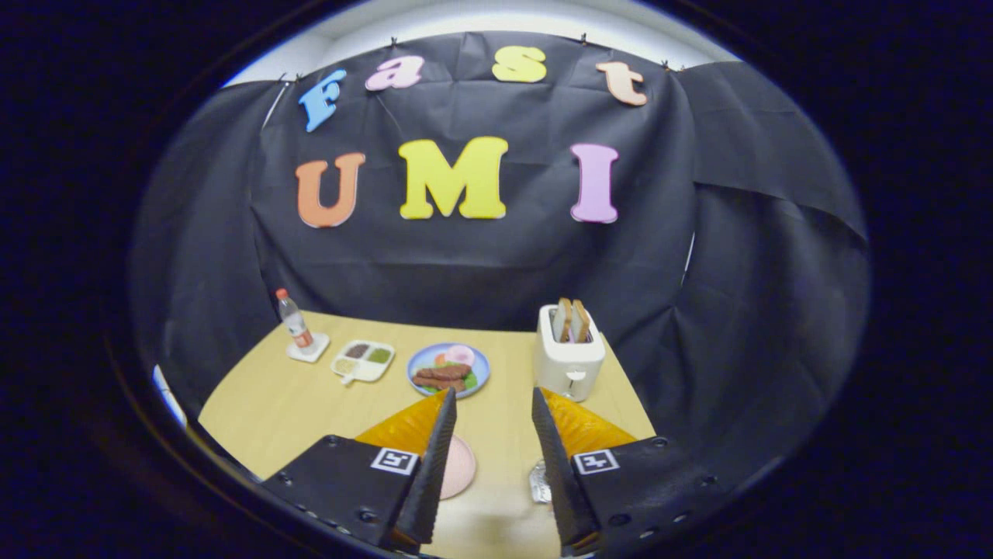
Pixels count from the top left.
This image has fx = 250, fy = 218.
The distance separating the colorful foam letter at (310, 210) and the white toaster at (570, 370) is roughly 1.017 metres.
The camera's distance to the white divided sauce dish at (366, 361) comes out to 0.555 metres.
